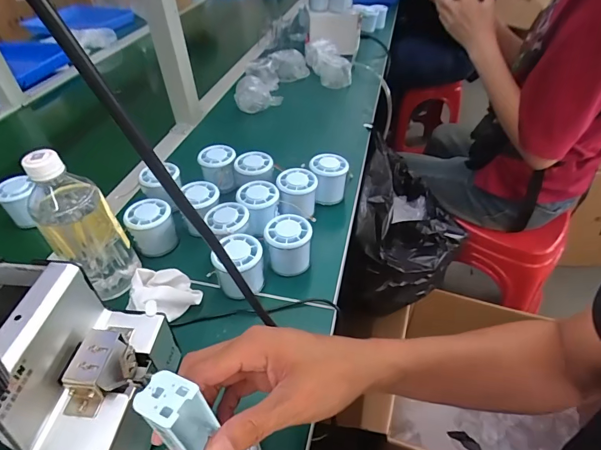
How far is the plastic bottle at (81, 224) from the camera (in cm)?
40.3
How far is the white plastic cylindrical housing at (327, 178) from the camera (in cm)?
56.1
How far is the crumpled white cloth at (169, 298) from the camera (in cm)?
43.1
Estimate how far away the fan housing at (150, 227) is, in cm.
49.2
